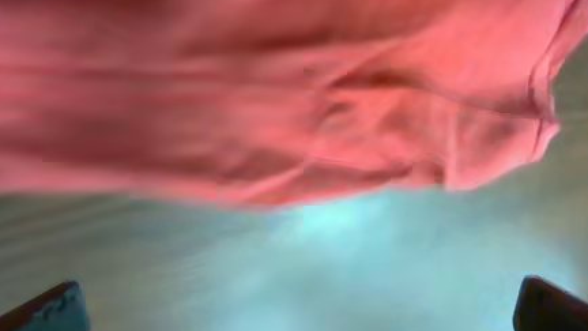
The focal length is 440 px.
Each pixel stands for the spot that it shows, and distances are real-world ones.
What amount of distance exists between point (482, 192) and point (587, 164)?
13.1cm

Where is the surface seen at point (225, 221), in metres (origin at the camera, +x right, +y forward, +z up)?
(-0.025, 0.164, -0.020)

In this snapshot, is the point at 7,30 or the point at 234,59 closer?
the point at 7,30

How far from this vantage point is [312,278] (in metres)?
0.202

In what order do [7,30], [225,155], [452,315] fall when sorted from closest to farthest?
1. [7,30]
2. [225,155]
3. [452,315]

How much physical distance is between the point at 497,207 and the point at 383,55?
15.0 centimetres

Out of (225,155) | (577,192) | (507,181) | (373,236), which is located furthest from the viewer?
(577,192)

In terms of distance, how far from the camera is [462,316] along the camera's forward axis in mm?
299

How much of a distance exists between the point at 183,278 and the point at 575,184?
30.0 centimetres

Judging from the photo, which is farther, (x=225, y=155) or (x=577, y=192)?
(x=577, y=192)

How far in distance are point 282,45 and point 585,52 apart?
0.221 meters

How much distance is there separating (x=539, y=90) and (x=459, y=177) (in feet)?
0.245

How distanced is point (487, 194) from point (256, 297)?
15.5cm

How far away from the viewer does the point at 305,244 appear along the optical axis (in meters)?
0.191

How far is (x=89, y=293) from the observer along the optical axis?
0.145 metres

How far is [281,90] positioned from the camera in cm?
15.6

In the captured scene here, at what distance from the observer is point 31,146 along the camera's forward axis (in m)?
0.120

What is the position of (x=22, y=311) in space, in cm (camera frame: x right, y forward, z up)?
(-4.8, 8.0, -2.6)

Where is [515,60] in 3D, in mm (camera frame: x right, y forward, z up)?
(116, 225, 55)

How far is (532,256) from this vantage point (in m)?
0.329

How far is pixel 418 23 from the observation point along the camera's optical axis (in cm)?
18.0

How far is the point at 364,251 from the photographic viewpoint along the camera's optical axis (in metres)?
0.215

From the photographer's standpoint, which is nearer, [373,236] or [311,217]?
[311,217]
